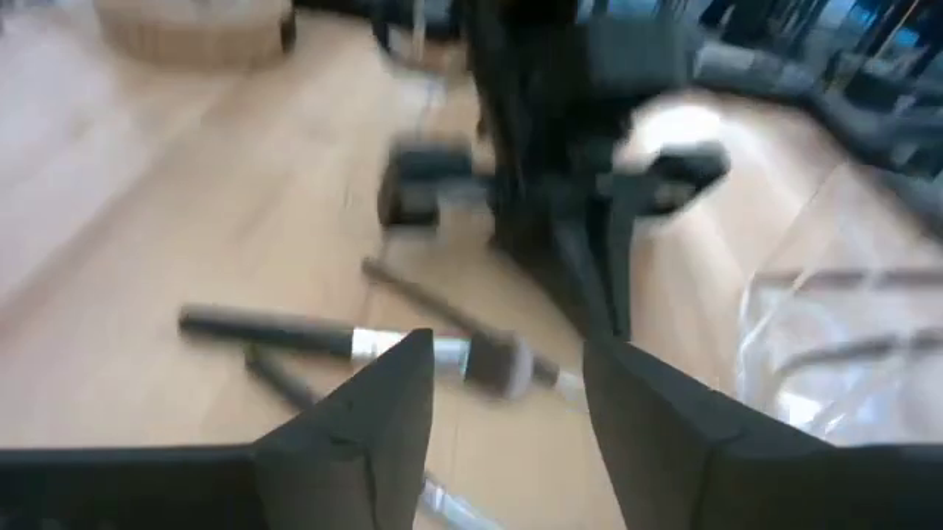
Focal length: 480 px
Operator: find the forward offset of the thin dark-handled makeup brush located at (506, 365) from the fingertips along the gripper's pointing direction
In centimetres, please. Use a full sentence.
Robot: Depth-wise, along the approach, the thin dark-handled makeup brush located at (506, 365) lies in front of the fingers by 6.8 centimetres.
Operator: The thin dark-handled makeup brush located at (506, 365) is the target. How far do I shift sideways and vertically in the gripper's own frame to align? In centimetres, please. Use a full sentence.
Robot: Aligning the claw with the thin dark-handled makeup brush located at (506, 365) in gripper coordinates takes 0.4 centimetres to the right and 4.7 centimetres down.
